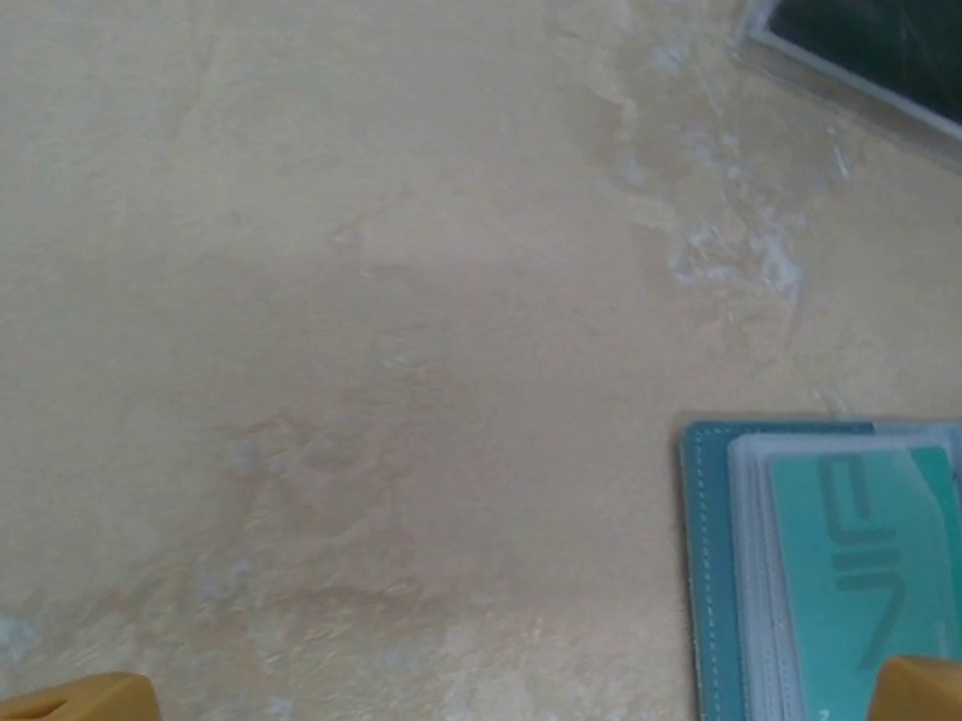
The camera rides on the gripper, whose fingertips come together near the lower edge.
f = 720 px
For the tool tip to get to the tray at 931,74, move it 12.8 cm right, 7.6 cm up and 17.3 cm forward.
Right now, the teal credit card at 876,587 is 13.2 cm from the gripper tips.
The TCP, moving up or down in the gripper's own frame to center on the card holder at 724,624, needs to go 5.1 cm down.
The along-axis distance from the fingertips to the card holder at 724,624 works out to 7.3 cm.
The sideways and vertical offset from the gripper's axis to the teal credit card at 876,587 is 9.6 cm right and 4.4 cm down.
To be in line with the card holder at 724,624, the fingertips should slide 5.5 cm right.
